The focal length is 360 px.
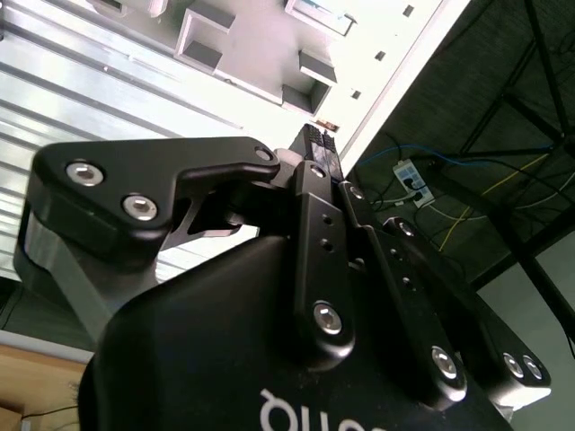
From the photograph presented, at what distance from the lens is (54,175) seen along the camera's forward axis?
0.07 meters

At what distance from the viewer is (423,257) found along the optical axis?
0.12 m

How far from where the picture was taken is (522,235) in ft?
5.08

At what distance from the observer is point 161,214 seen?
0.252 feet

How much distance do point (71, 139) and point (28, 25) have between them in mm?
109

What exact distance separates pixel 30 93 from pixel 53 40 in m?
0.06

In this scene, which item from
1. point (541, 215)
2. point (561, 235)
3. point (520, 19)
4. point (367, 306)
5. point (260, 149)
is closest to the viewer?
point (367, 306)

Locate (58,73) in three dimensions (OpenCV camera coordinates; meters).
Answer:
(-0.212, -0.132, 0.329)

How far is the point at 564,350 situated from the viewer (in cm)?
129.6

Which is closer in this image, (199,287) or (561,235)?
(199,287)

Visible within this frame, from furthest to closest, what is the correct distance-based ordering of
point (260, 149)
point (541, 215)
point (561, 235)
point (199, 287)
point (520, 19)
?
point (541, 215) > point (561, 235) > point (520, 19) > point (260, 149) > point (199, 287)

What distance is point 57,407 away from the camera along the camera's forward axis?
1081 millimetres

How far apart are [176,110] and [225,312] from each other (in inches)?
12.75

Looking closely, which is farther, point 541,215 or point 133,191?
point 541,215

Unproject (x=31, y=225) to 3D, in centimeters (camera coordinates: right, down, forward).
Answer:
(-5.6, 0.3, 7.8)

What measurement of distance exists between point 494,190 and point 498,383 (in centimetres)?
152.5

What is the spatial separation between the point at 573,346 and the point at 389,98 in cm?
110.5

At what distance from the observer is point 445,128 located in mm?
1255

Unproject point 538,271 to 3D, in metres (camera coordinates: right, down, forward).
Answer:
(0.793, 0.180, 1.103)

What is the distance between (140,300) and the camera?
6.4cm

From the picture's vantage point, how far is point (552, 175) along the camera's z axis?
1367mm

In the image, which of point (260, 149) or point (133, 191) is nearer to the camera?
point (133, 191)
